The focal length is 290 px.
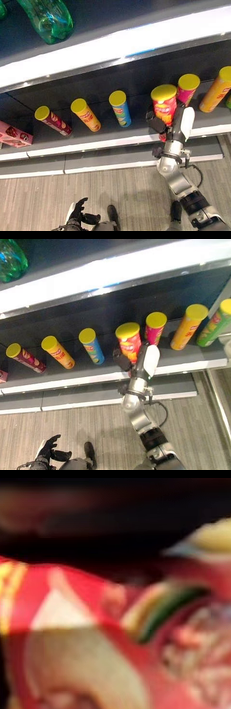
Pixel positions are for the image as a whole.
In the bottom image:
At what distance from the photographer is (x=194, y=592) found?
0.247 ft

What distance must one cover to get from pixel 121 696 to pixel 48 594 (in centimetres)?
3.5

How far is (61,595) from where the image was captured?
3.19 inches

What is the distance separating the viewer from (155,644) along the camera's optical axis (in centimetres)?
7.6

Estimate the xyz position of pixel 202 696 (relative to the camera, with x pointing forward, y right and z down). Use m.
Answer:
(0.074, 0.022, 0.027)

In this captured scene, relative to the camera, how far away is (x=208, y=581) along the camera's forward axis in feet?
0.249

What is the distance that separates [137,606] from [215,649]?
23mm

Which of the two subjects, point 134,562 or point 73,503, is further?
point 134,562

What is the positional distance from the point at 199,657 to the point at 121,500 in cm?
4.3

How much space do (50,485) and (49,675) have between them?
0.051 metres

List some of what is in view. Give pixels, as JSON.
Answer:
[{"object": "red can", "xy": [213, 671]}]

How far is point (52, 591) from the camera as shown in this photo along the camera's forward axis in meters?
0.081

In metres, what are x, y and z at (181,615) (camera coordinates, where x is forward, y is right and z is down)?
(0.075, 0.017, 0.006)

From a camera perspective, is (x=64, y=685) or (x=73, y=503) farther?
(x=64, y=685)

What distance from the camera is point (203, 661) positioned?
75mm

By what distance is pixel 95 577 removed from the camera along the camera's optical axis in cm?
8.1

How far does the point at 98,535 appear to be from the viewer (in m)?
0.068
